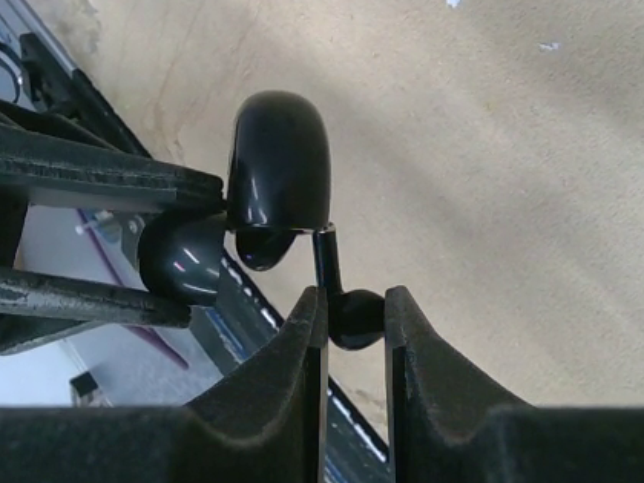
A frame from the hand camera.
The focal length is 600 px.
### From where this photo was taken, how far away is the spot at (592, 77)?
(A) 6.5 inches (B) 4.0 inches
(A)

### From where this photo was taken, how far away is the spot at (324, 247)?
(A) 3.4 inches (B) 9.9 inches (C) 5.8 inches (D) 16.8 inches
(C)

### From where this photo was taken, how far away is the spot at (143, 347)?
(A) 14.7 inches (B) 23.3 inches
(B)

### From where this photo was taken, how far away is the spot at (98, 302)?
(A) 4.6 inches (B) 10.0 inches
(A)

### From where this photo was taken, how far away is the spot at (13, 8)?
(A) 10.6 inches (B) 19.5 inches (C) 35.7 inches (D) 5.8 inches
(B)

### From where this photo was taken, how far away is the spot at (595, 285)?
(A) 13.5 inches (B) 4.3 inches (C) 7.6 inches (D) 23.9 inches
(C)

